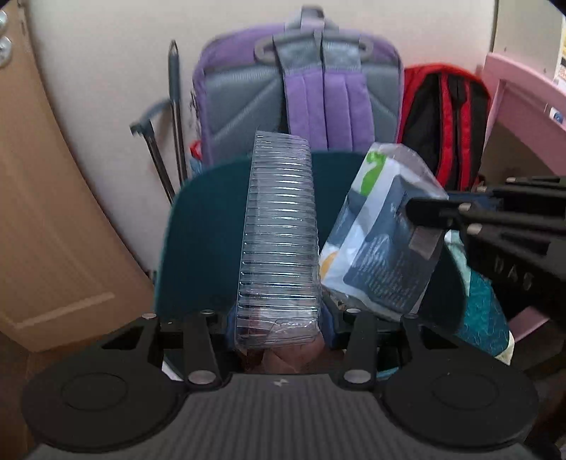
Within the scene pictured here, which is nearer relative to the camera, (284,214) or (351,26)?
(284,214)

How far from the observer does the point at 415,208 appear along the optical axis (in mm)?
142

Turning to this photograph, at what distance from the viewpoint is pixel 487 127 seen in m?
0.46

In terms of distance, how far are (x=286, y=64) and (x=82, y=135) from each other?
0.47 meters

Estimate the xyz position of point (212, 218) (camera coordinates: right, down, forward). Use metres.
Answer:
(-0.077, -0.020, 0.298)

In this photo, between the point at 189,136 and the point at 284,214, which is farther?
the point at 189,136

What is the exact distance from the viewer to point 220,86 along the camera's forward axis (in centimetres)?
28.8

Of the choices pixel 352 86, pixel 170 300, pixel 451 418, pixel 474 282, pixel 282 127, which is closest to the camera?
pixel 451 418

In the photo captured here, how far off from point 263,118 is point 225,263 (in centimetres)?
19.8

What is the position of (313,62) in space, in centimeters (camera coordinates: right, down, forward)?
(4.1, -21.1, 27.1)

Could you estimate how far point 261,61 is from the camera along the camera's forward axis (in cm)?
27.0

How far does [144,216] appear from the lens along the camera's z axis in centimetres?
64.6

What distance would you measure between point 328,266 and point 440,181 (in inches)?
18.80

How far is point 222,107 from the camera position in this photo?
1.011ft

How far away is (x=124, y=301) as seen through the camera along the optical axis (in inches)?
28.91

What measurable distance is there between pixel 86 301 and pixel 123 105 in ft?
1.99

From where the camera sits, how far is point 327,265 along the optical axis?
0.602ft
